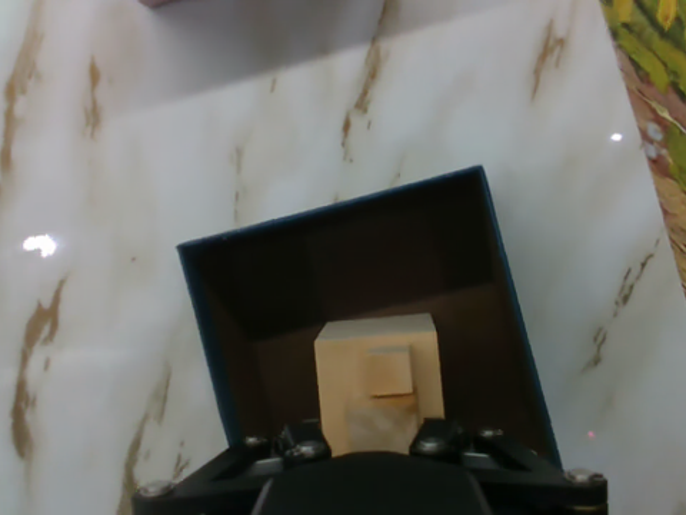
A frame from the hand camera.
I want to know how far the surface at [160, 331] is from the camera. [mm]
380

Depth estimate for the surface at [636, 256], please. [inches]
13.7

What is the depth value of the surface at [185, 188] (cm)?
37.3

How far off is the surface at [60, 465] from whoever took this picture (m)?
0.391

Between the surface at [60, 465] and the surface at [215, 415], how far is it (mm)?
96

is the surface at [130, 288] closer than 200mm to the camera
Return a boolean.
False

